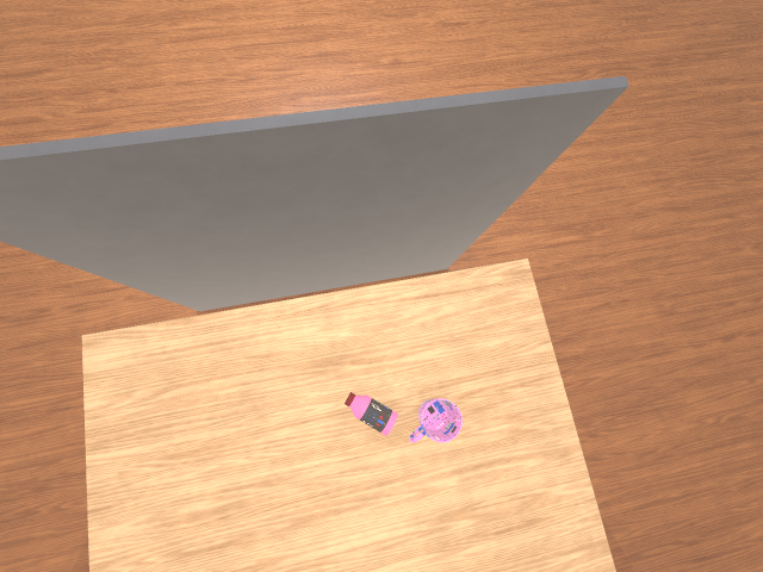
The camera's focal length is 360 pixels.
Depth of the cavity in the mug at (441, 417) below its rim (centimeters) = 8.5
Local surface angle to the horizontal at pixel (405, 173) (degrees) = 90
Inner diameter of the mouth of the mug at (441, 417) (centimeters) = 8.5
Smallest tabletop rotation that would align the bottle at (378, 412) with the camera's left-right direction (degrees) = 30
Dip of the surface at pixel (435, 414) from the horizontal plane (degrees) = 0
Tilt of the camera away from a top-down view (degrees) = 13
